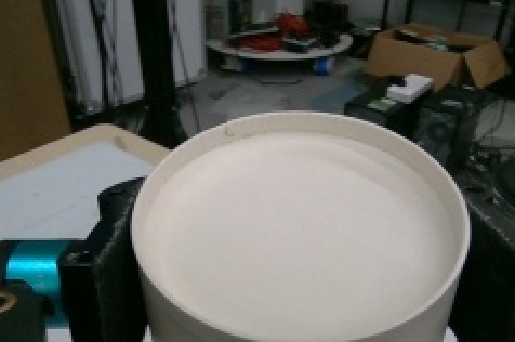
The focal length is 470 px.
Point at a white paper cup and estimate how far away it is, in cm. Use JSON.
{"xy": [301, 224], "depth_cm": 8.6}
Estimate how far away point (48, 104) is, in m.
1.992
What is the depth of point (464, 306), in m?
0.091
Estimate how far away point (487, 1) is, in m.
2.671
